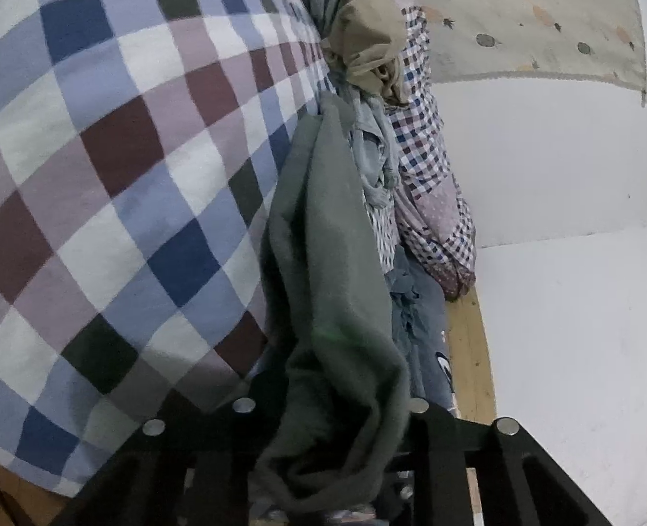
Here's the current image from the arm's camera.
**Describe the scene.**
A black gripper is at the bottom of the view, with a grey-green cloth between its jaws. A large plaid fabric fills the left side, and more crumpled clothes or fabrics lie beside it. Plain white surfaces are on the right, with a patterned cloth at the top.

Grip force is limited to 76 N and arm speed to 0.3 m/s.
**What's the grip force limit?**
76 N

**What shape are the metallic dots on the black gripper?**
Round

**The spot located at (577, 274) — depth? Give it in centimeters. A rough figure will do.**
133 cm

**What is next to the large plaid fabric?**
A grey-green cloth is next to the large plaid fabric.

